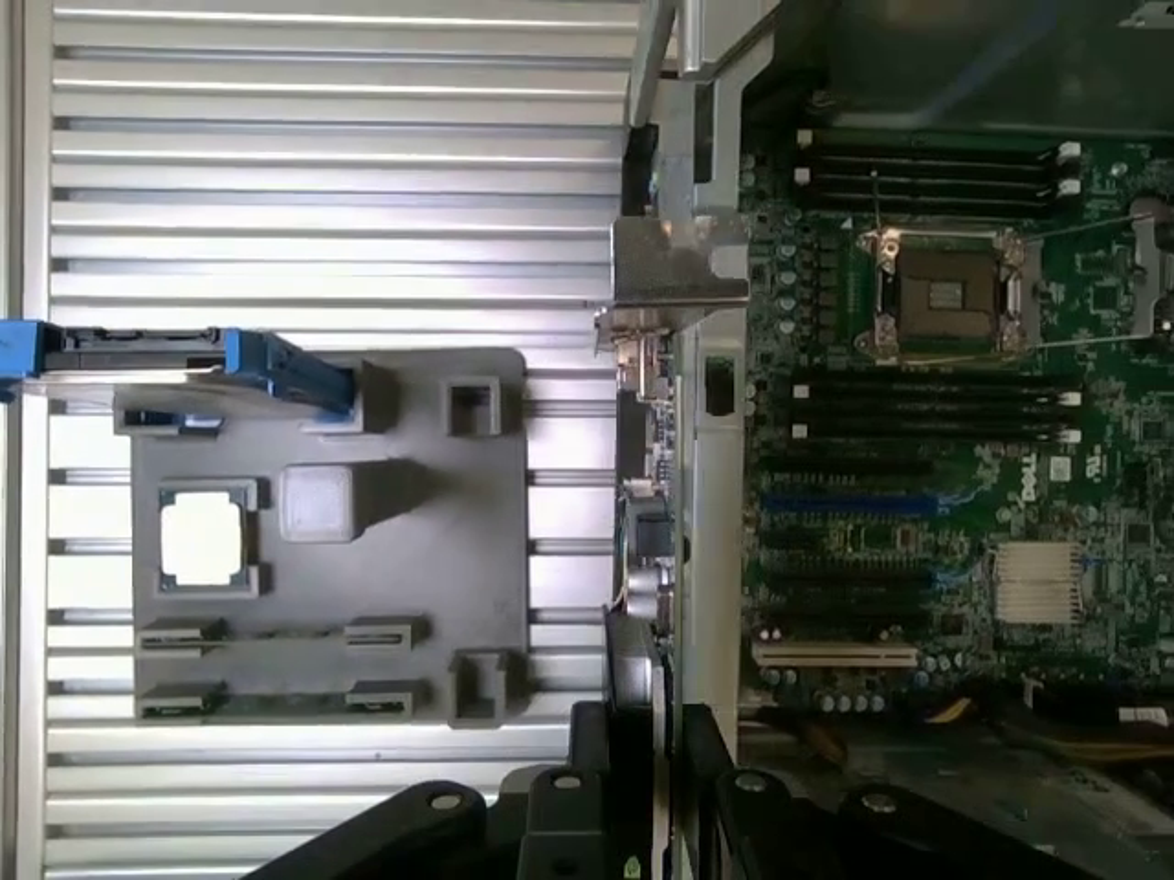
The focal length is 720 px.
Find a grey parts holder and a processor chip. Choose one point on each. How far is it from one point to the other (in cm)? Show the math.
Grey parts holder: pixel (397, 585), depth ≈ 40.7 cm
Processor chip: pixel (947, 285), depth ≈ 39.8 cm
Gap across the image ≈ 35.0 cm
Depth gap = 40.7 - 39.8 = 0.9 cm
Straight-line distance = √(gap across the image² + depth gap²) = √(35.0² + 0.9²) = 35.0 cm
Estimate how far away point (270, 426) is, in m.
0.41
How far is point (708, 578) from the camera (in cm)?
24.2
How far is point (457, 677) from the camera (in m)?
0.37
